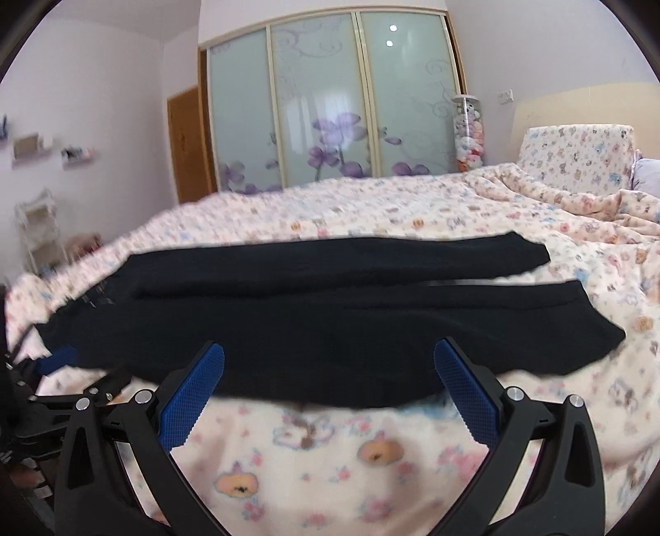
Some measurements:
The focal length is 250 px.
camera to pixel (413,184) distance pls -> ~1033 mm
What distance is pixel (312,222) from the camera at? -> ~621 mm
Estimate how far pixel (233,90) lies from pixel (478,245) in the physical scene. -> ~2626 mm
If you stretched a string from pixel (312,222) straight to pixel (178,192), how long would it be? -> ~3370 mm
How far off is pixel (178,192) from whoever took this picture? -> ~3047 mm
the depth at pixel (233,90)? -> ~1937 mm
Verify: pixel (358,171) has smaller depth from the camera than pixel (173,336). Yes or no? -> No
